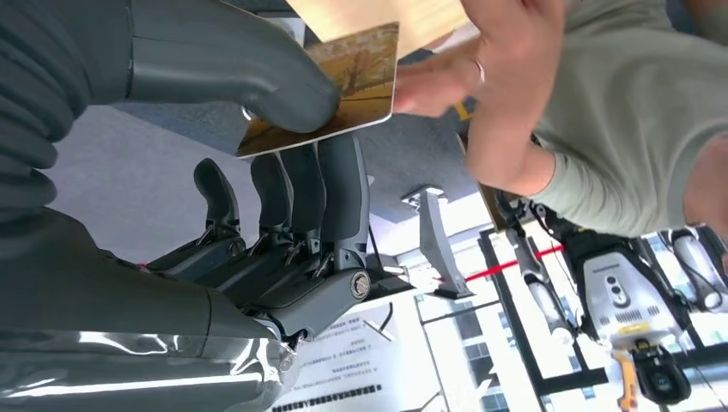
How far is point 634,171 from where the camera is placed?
0.44m

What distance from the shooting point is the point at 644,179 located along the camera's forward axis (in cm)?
44.3

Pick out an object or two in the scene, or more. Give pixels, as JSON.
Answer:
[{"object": "card", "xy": [360, 72]}]
